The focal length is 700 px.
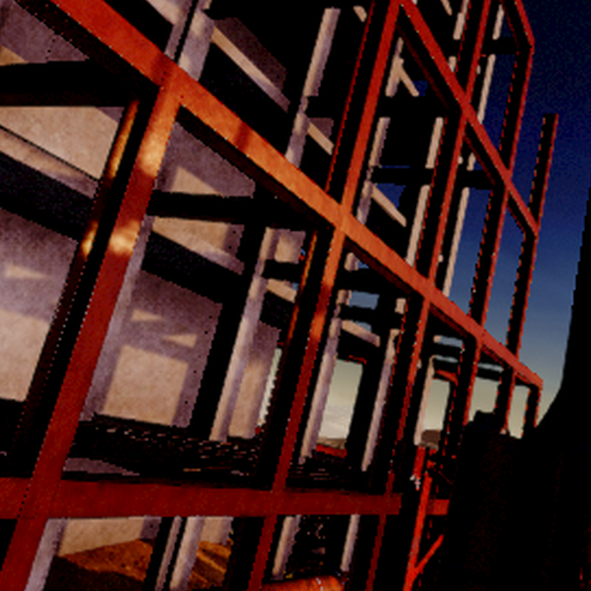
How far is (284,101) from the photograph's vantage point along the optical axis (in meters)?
15.8

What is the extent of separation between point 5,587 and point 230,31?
1706 cm

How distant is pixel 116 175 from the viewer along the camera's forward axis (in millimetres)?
6795

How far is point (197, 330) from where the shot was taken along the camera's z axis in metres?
20.5

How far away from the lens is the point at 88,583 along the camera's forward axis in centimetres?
1704

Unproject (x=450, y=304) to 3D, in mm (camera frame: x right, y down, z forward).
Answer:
(3269, 121, 14702)

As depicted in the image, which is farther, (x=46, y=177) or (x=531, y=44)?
(x=531, y=44)

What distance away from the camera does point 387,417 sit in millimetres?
13310

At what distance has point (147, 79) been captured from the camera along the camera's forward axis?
271 inches

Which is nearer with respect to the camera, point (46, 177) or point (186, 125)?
point (186, 125)

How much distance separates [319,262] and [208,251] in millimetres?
4666

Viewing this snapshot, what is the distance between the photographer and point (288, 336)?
10.00 metres

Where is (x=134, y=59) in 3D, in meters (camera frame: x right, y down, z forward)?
(-1.49, -2.20, 6.30)

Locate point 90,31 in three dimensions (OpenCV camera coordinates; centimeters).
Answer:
(-176, -228, 583)

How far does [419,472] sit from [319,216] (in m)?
4.76

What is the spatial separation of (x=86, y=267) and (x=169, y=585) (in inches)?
380

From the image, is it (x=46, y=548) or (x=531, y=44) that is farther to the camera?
(x=531, y=44)

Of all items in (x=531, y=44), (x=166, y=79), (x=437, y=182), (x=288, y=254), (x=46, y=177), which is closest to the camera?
(x=166, y=79)

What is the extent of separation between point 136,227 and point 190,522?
946 cm

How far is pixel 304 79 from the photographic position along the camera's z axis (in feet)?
52.5

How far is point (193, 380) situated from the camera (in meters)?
20.7

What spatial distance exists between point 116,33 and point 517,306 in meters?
16.9

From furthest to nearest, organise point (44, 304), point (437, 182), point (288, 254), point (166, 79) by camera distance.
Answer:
point (288, 254), point (44, 304), point (437, 182), point (166, 79)
